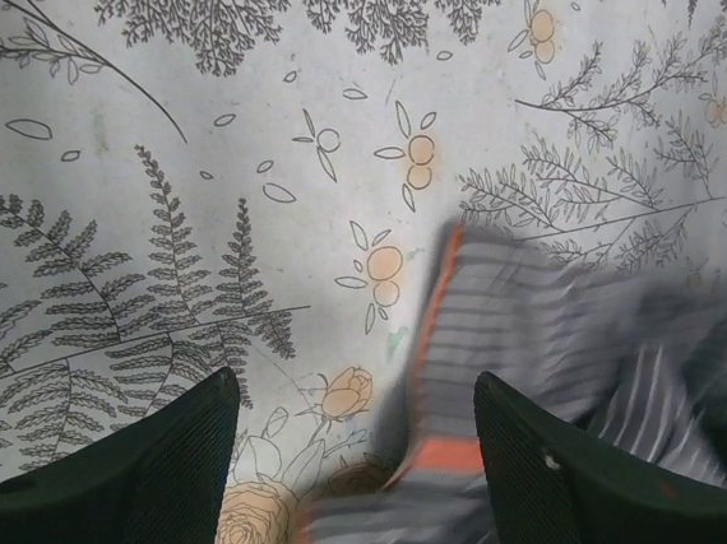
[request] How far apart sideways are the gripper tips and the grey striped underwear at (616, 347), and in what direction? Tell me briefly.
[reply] Just about 107 millimeters right.
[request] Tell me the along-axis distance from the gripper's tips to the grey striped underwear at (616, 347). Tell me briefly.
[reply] About 55 millimeters, forward only.
